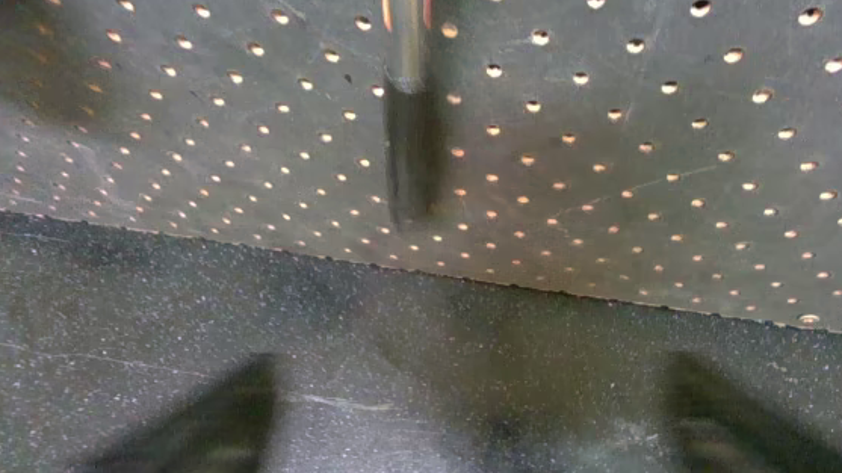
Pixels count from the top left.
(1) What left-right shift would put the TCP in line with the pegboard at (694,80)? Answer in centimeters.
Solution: 6.5 centimeters to the right
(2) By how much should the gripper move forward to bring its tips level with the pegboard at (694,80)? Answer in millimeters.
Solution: 77 millimeters
